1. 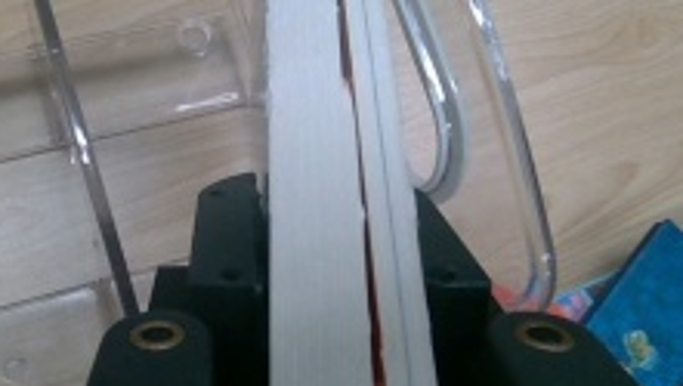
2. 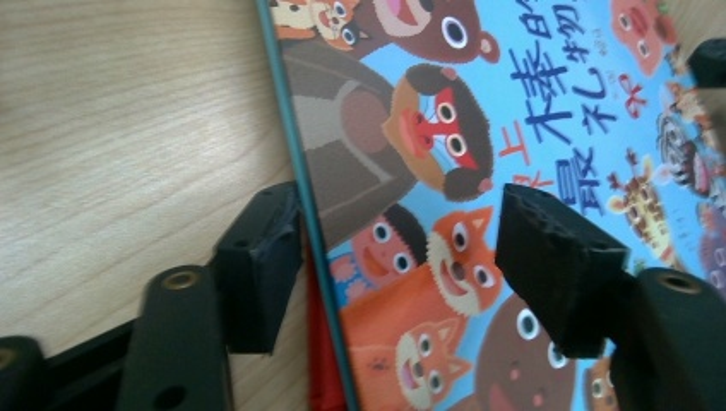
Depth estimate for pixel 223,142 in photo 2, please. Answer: The estimated depth of pixel 223,142 in photo 2 from the camera is 10.4 cm.
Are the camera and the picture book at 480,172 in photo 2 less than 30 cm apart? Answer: yes
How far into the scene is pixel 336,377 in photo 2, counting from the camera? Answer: Pixel 336,377 in photo 2 sits 9.2 cm from the camera.
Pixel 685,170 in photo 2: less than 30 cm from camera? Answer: yes
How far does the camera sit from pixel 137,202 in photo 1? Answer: The depth at pixel 137,202 in photo 1 is 25.6 cm.
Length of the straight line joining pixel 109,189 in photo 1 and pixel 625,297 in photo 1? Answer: Measured in 3D, the distance from pixel 109,189 in photo 1 to pixel 625,297 in photo 1 is 20.8 cm.
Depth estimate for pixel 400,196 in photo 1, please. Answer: Pixel 400,196 in photo 1 has a depth from the camera of 9.0 cm.
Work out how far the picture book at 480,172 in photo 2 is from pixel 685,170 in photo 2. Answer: The straight-line distance between the picture book at 480,172 in photo 2 and pixel 685,170 in photo 2 is 15.7 cm.
